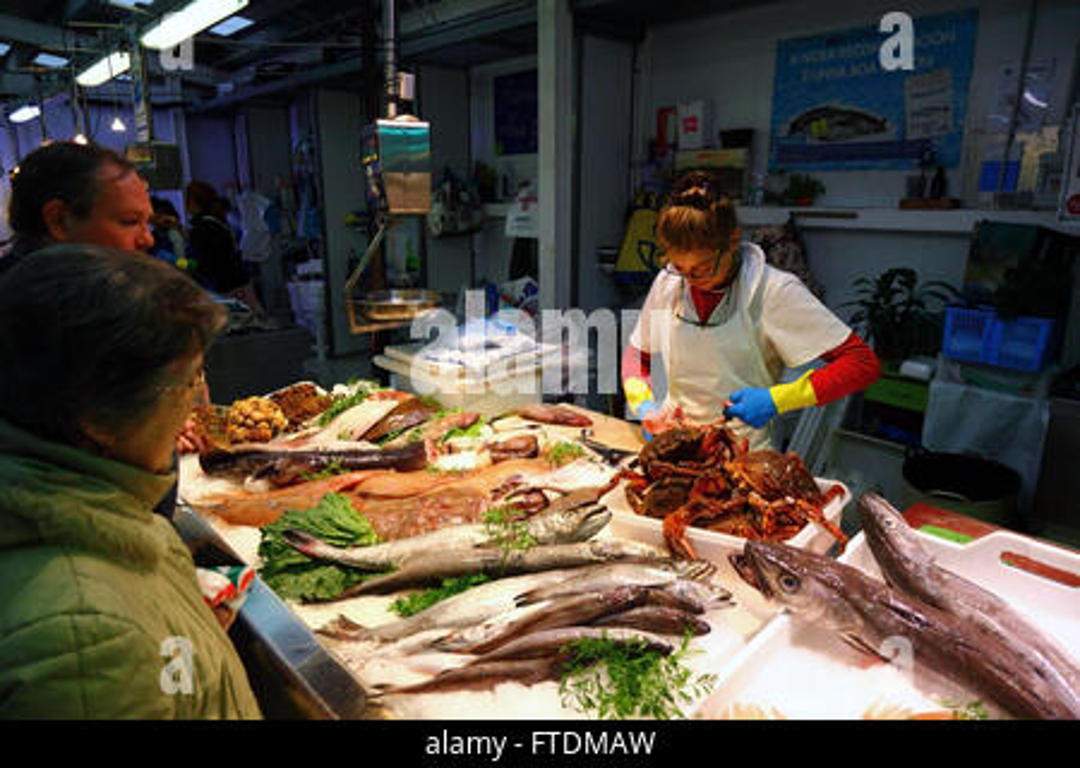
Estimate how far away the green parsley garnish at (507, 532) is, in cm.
214.9
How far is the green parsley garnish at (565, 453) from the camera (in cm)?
294.5
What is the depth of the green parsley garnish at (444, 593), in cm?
194.8
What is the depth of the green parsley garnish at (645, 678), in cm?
153.9
